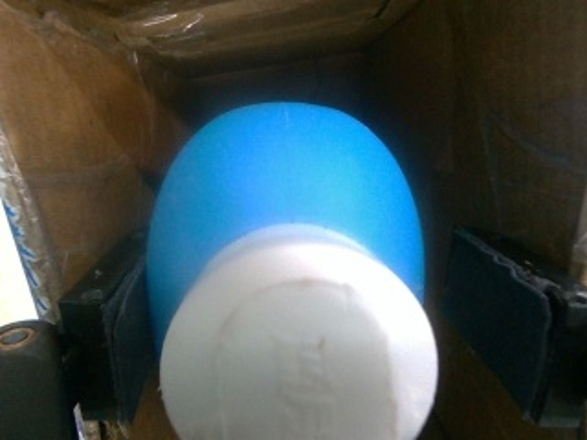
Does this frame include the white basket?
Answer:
No.
